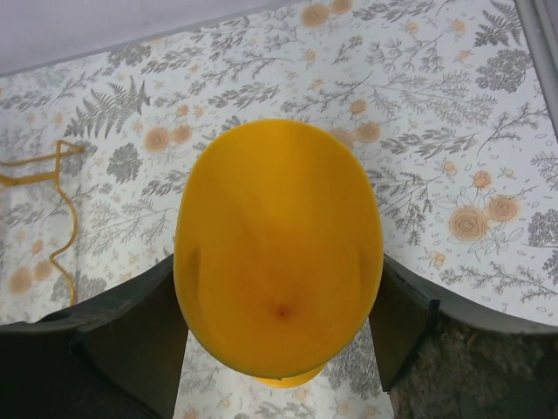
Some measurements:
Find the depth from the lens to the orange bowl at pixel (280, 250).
I'd say 15.7 cm.
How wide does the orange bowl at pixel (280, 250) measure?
Something like 6.9 cm.
